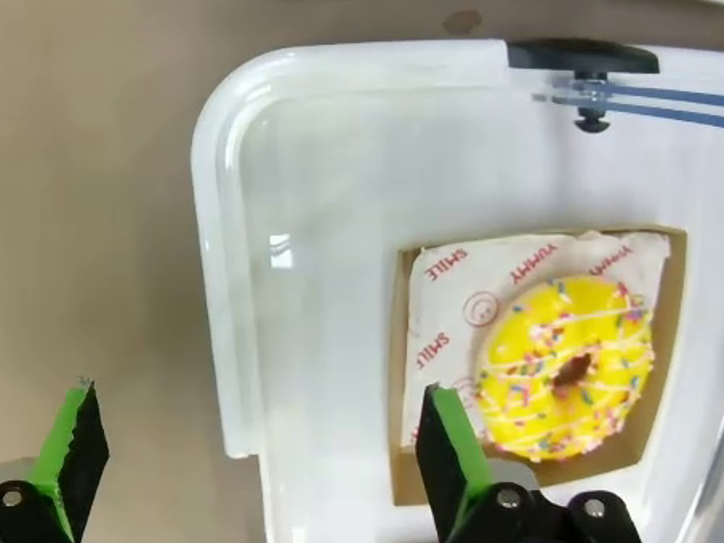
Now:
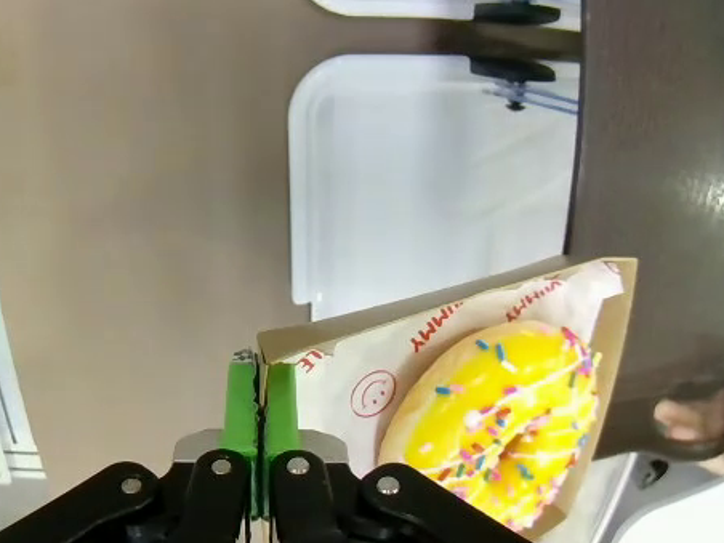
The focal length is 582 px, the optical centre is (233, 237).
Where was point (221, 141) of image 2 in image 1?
[102, 205]
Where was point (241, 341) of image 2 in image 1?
[167, 492]
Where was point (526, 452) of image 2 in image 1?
moved
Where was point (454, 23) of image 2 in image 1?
out of view
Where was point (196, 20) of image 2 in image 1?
[51, 17]
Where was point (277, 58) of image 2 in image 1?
[178, 65]
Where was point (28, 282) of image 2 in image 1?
out of view
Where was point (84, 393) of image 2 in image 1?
out of view
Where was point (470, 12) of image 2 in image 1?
out of view
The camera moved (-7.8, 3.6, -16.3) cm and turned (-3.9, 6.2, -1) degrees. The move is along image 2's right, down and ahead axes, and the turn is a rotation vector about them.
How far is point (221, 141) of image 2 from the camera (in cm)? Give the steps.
Same point in image 1: (102, 205)
Lens distortion: small
Corrected for the turn = (102, 205) rotated by (3.9, -6.2, 1) degrees = (34, 160)
Parallax in x = 34 - 221 = -187 px
Pixels from centre = 34 - 233 = -199 px
Depth = (focal length × move right - pixels from centre × move ahead) / parallax = (582 × (-7.8) - (-199) × (-16.3)) / (-187) = (-4539.6 - 3243.7) / (-187) = -7783.3 / (-187) = 41.6 cm
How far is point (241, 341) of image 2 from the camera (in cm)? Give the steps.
Same point in image 1: (167, 492)
Lens distortion: too large to triangulate
Estimated depth ≈ 46.8 cm
